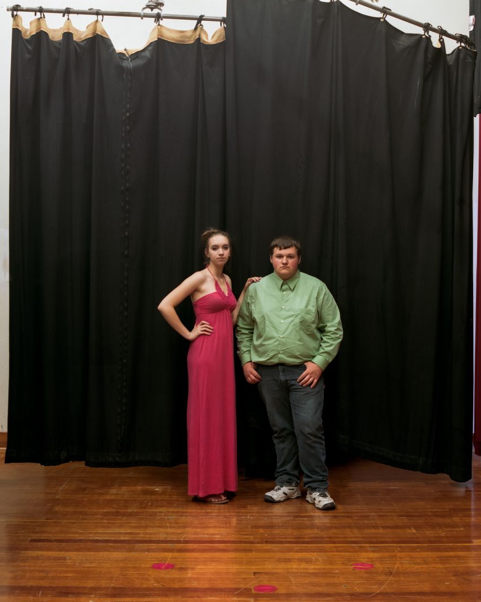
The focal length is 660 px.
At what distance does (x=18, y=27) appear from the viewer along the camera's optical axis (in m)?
3.28

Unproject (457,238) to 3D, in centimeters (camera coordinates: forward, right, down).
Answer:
(327, 108, -31)

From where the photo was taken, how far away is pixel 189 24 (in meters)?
4.05

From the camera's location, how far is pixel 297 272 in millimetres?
3284

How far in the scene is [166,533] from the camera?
290 centimetres

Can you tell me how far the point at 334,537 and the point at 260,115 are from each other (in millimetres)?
1998

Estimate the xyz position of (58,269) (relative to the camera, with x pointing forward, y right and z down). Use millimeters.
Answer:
(3382, -926, -164)

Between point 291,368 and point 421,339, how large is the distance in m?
0.67

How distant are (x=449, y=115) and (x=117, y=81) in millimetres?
1694

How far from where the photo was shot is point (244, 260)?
11.3ft

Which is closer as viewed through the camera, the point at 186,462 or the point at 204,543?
the point at 204,543

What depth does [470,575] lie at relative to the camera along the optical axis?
2534 millimetres

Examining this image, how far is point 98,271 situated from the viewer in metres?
3.35

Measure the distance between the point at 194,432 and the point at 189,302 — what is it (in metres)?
0.66

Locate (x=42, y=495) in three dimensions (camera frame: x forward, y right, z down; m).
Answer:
(3.35, -0.98, 0.96)

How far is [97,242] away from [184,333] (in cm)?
64

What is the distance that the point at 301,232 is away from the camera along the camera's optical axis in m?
3.37

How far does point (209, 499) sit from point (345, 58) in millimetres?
2267

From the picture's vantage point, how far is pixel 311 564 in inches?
103

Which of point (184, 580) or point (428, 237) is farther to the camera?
point (428, 237)
